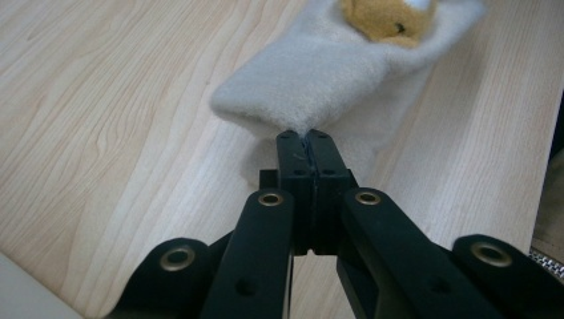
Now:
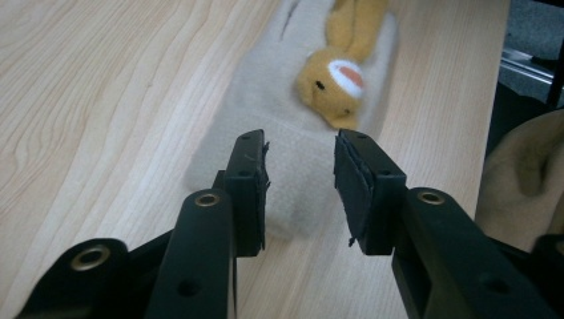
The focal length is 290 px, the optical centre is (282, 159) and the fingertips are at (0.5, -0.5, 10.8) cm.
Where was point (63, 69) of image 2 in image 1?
[134, 70]
